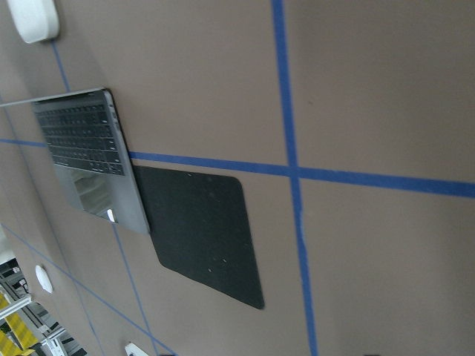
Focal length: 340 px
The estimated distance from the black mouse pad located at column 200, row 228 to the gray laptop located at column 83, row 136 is 24.9 centimeters.
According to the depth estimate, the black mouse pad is 41.2 centimeters from the camera.
